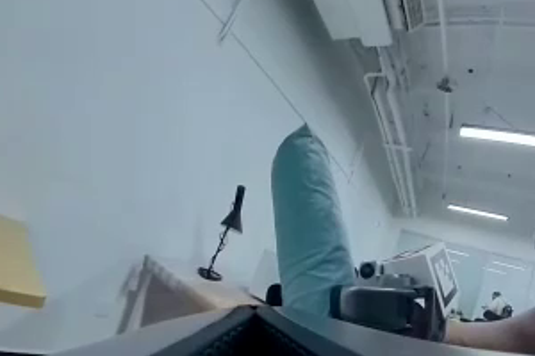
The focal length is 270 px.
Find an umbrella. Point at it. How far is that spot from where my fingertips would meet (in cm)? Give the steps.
Where the fingertips would meet: pixel (269, 293), depth ≈ 11.0 cm
Umbrella: pixel (311, 221), depth ≈ 22.0 cm
Ahead = object depth - fingertip depth = 22.0 - 11.0 = 11.0 cm
Right of the fingertips ≈ 4.3 cm
Down from the fingertips ≈ -1.0 cm
Total distance = sqrt(ahead^2 + right^2 + down^2) = sqrt(11.0^2 + 4.3^2 + (-1.0)^2) = 11.9 cm
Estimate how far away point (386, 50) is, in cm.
214.5
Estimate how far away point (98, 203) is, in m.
1.16
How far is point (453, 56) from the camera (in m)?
2.54
